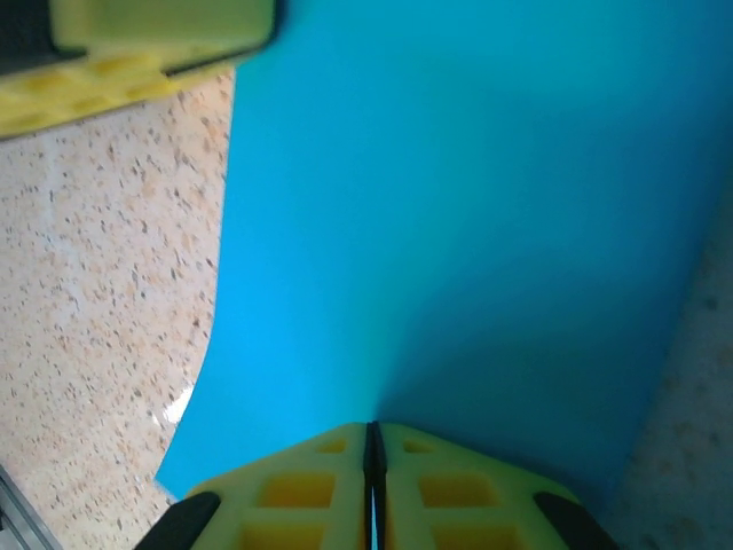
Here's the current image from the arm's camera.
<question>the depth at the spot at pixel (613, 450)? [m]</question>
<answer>0.068</answer>
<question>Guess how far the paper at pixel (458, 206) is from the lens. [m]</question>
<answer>0.075</answer>
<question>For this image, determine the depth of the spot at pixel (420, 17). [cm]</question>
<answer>7.2</answer>
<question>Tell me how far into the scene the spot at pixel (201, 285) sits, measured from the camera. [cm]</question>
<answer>11.9</answer>
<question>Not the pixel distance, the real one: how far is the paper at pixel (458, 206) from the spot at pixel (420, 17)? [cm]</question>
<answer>3.1</answer>
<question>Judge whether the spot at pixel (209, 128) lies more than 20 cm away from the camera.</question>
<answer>No</answer>
